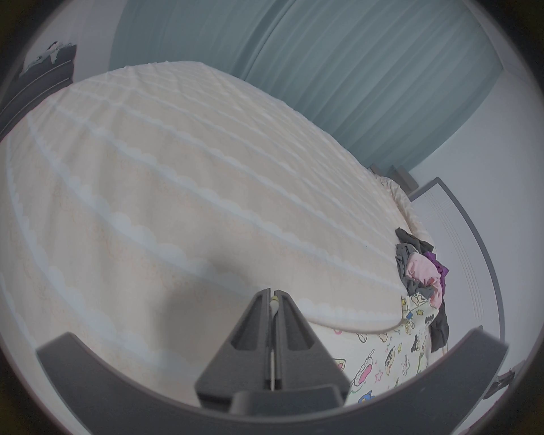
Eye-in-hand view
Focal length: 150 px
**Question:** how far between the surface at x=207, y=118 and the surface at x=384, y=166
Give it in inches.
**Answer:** 65.4 inches

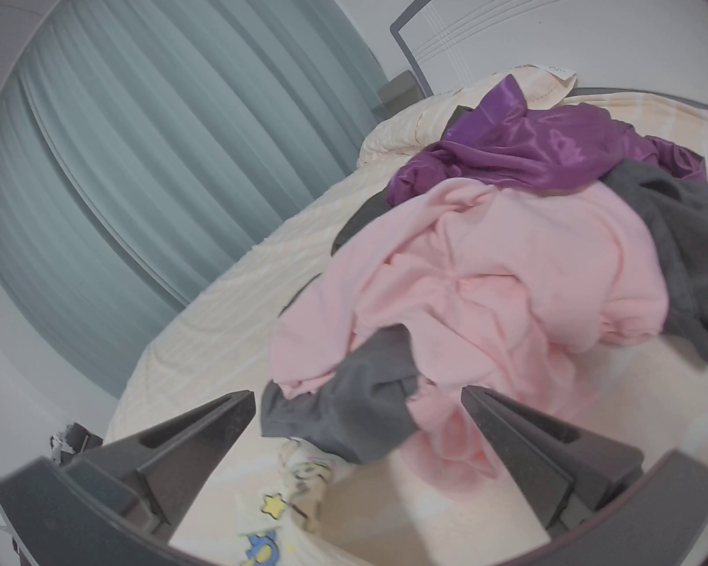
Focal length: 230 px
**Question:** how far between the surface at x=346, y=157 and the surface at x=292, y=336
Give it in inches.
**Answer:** 47.5 inches

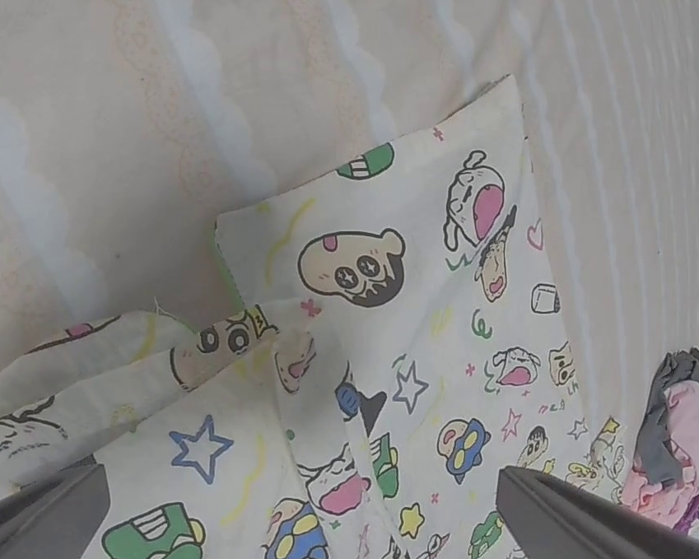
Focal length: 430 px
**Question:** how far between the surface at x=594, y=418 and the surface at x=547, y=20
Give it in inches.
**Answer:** 15.0 inches

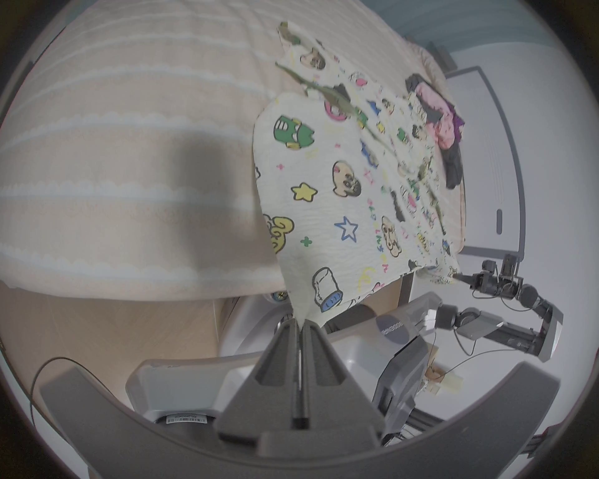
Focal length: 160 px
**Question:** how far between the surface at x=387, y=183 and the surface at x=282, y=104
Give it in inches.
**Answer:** 8.3 inches

